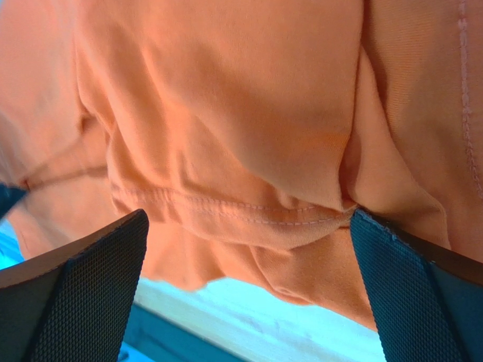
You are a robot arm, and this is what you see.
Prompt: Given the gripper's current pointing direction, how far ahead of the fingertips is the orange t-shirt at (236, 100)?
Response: The orange t-shirt at (236, 100): 0.028 m.

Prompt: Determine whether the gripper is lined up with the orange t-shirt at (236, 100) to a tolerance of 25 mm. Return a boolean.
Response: false

